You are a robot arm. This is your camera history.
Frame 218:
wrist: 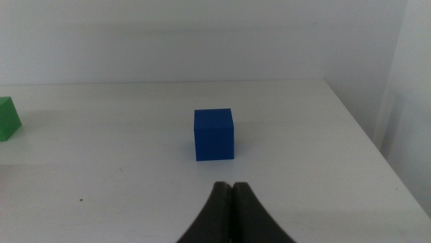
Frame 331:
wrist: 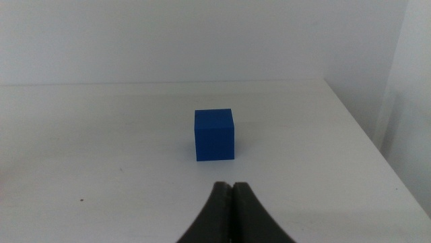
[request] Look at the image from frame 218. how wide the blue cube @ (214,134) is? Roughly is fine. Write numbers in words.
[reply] fifty millimetres
